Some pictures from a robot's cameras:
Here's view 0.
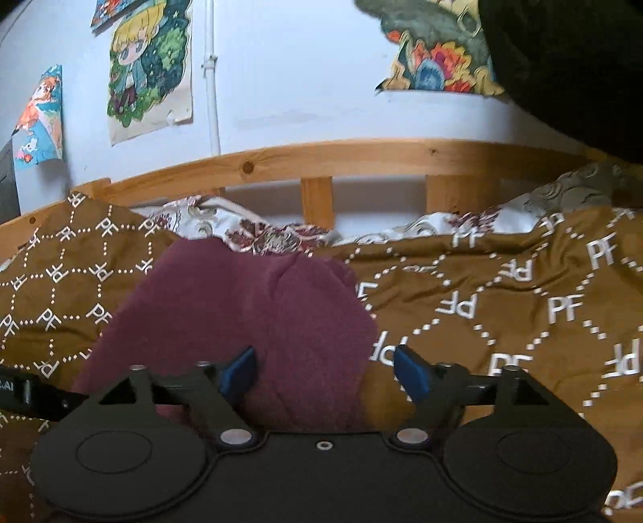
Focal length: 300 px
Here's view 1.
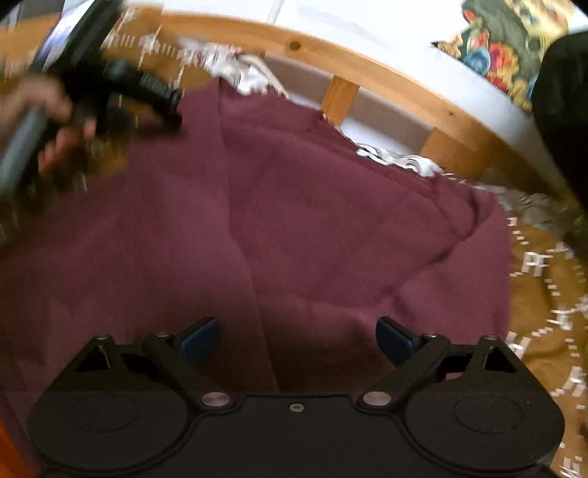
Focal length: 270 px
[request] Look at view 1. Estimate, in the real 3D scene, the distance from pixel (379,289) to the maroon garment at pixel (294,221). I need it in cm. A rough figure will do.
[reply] 10 cm
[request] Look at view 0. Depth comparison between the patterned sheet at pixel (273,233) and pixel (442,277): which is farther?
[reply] the patterned sheet at pixel (273,233)
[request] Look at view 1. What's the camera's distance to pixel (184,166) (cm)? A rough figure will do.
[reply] 25 cm
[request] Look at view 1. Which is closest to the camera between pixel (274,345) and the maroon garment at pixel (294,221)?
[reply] pixel (274,345)
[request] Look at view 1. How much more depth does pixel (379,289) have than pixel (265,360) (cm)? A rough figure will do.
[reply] 8 cm
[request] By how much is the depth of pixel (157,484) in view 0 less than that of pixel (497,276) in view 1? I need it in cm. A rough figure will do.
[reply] 18 cm
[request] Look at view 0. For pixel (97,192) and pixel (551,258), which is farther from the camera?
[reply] pixel (97,192)
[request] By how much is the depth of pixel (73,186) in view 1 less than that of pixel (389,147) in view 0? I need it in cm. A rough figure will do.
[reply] 19 cm
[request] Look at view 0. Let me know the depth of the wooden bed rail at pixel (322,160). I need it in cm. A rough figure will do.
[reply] 42 cm
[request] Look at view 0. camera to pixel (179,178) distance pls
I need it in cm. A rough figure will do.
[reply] 47 cm
